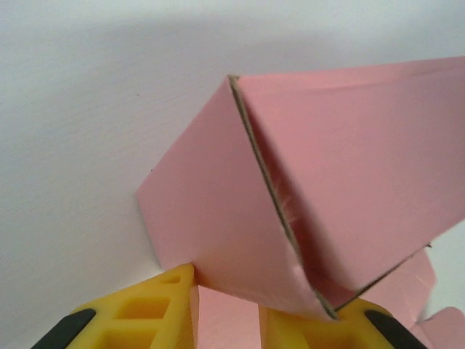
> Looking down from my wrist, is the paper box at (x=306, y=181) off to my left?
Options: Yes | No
No
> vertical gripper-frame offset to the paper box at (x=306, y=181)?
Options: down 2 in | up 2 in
up 2 in
